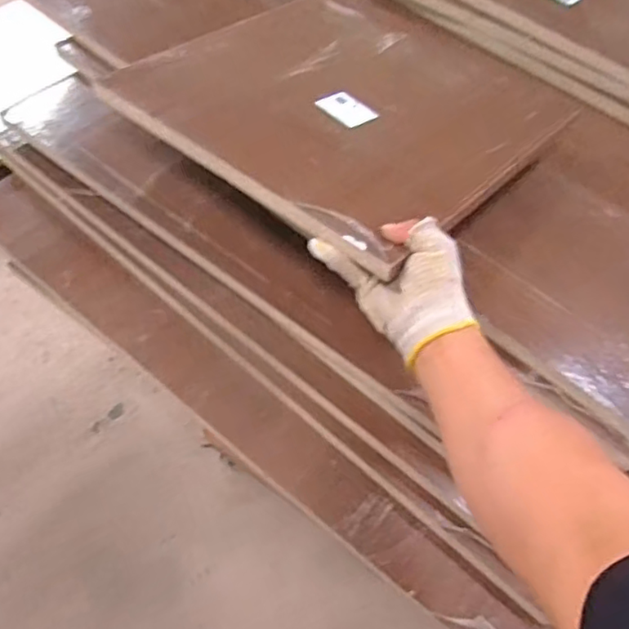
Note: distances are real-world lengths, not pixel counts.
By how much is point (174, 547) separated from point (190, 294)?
28.18 inches

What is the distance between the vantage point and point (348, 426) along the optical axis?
620 millimetres

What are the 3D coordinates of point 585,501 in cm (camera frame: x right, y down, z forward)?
(15.7, 10.9, 35.7)

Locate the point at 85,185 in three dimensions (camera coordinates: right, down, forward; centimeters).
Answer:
(-26.8, -15.0, 72.6)

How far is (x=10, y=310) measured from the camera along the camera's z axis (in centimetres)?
144.2

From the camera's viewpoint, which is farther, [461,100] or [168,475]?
[168,475]

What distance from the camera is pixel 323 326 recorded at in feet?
2.072

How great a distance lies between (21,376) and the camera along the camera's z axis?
1367 mm

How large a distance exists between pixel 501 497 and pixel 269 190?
34.0cm

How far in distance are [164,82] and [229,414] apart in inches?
14.06

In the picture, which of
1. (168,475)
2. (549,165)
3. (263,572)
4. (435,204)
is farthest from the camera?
(168,475)

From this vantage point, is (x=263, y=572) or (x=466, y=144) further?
(x=263, y=572)

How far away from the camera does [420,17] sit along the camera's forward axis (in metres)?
0.918

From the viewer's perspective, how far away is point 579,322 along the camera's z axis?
0.599 meters

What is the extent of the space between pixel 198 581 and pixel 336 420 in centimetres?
71.1

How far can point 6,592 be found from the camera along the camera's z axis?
114.7 centimetres

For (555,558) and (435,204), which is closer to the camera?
(555,558)

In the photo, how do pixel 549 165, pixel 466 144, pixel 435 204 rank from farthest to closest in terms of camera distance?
pixel 549 165
pixel 466 144
pixel 435 204

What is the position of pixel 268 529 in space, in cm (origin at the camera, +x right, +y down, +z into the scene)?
(-9.0, 41.8, 120.2)

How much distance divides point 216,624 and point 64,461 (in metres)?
0.458

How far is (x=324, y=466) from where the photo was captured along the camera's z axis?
0.615 metres

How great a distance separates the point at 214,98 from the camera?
2.147ft

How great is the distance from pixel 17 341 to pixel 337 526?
42.90 inches
